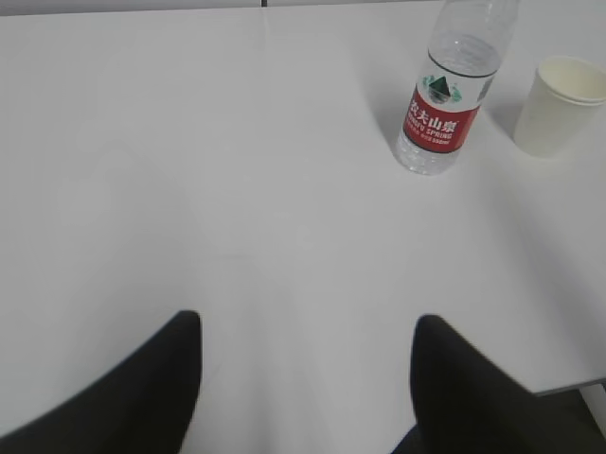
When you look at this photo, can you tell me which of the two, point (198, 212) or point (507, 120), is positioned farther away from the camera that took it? point (507, 120)
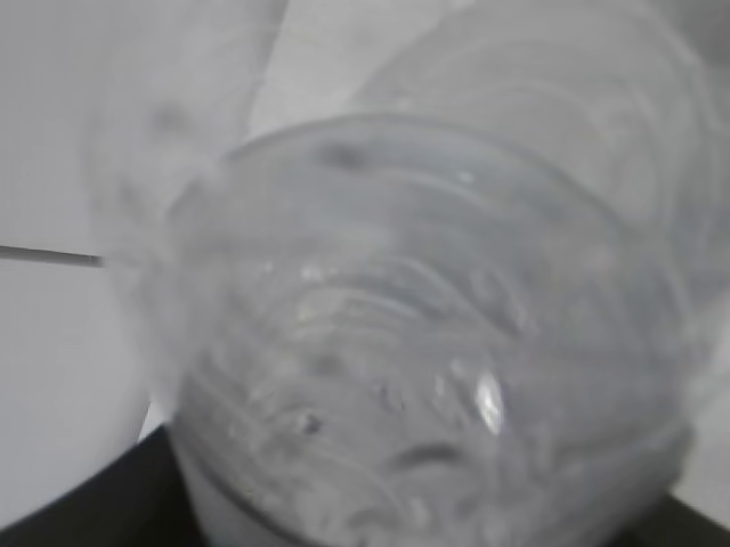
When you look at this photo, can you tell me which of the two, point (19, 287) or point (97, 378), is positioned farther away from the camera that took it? point (97, 378)
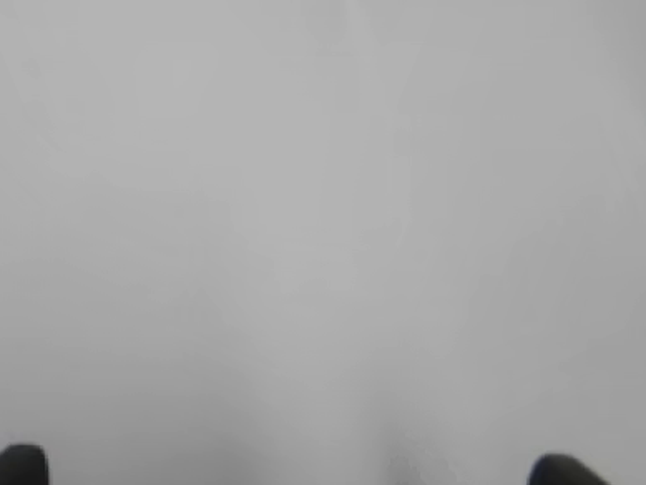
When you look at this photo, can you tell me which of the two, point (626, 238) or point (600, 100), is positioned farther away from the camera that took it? point (600, 100)
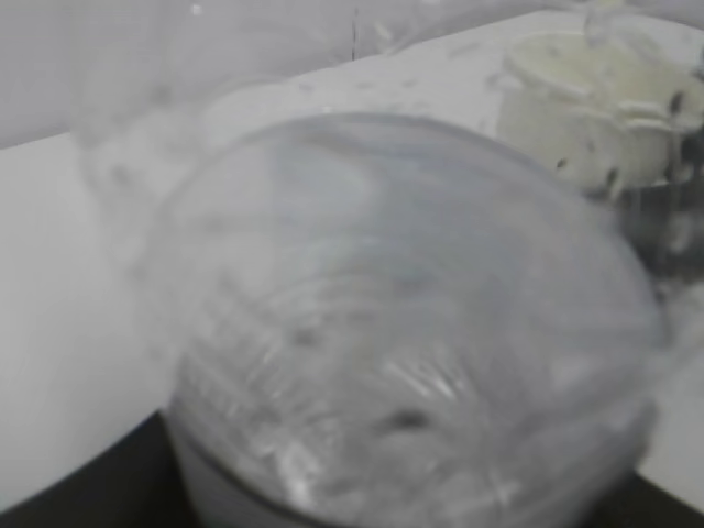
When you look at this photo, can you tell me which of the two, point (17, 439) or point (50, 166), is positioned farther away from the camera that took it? point (50, 166)
